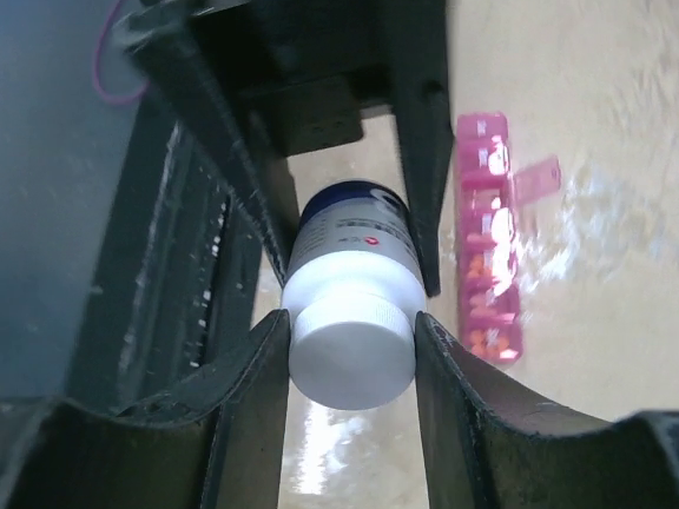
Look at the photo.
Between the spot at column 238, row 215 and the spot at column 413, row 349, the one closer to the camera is the spot at column 413, row 349.
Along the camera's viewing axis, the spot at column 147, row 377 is 37.7 centimeters out.
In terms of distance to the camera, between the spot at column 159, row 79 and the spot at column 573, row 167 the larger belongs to the spot at column 573, row 167.
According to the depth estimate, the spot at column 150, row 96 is 47.1 centimeters from the camera.
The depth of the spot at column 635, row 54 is 39.2 centimeters.
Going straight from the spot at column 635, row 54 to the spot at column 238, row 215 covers 37.4 centimeters.
